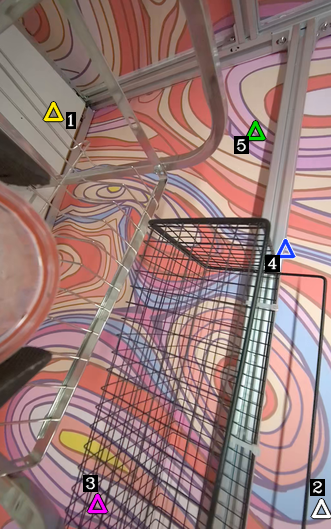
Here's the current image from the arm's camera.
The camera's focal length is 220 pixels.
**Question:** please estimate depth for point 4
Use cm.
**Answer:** 31.6

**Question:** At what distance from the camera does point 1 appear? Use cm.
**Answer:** 48.6

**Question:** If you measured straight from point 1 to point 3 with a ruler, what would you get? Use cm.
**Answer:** 73.1

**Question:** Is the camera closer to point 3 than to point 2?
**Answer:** no

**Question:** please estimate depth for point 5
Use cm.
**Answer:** 38.4

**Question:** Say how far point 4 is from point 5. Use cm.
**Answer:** 22.3

